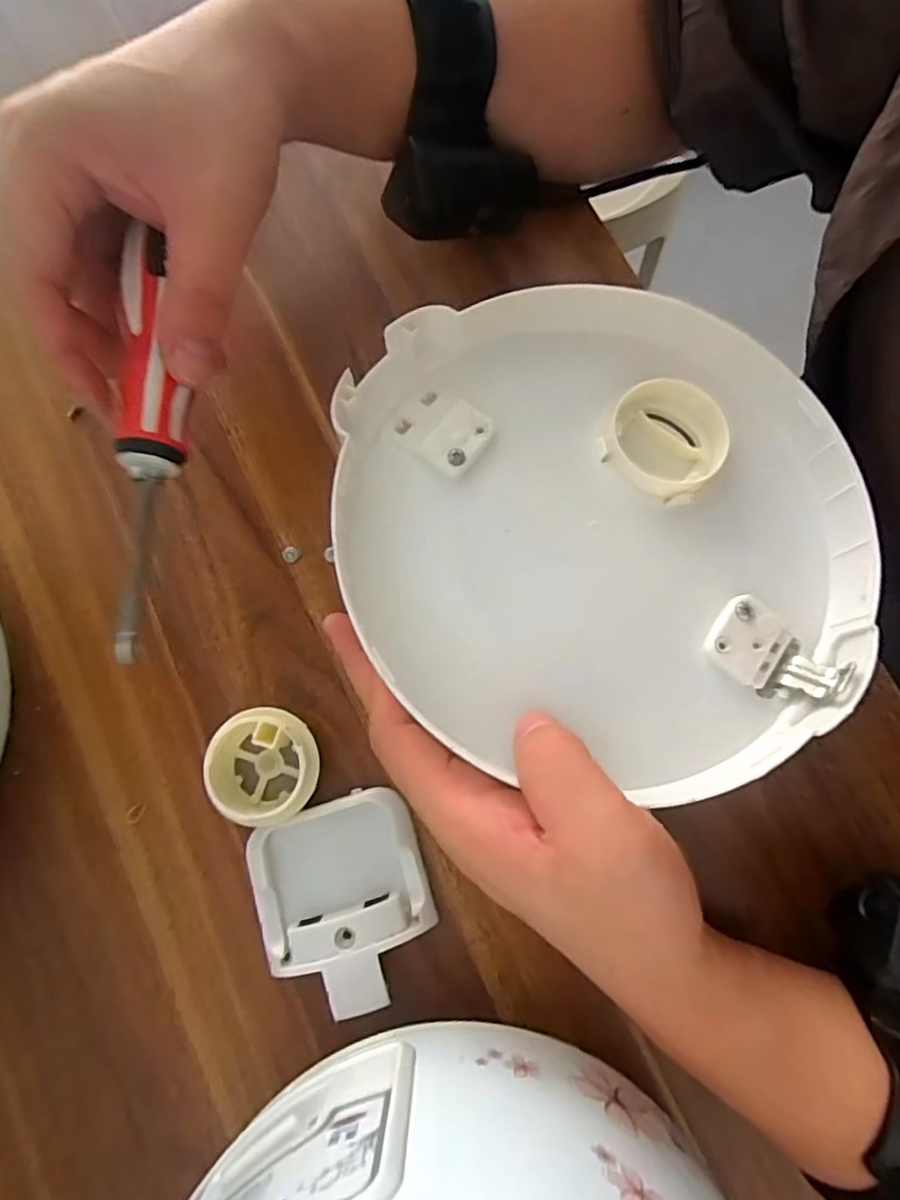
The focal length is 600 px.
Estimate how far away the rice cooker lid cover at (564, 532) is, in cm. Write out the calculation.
Edges: (333, 556), (881, 556)
Physical size across the view ~ 21.6 cm
Size in pixels = 881 - 333 = 548 px
Depth = focal length * physical size / size in pixels = 600 * 21.6 / 548 = 23.6 cm
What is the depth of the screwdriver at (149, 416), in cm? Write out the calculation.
Edges: (149, 225), (132, 663)
Physical size across the view ~ 15.8 cm
Size in pixels = sqrt((149 - 132)**2 + (663 - 225)**2) = 438 px
Depth = focal length * physical size / size in pixels = 600 * 15.8 / 438 = 21.6 cm
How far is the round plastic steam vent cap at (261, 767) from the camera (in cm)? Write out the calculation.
Edges: (261, 706), (261, 828)
Physical size across the view ~ 5.2 cm
Size in pixels = 828 - 706 = 122 px
Depth = focal length * physical size / size in pixels = 600 * 5.2 / 122 = 25.6 cm
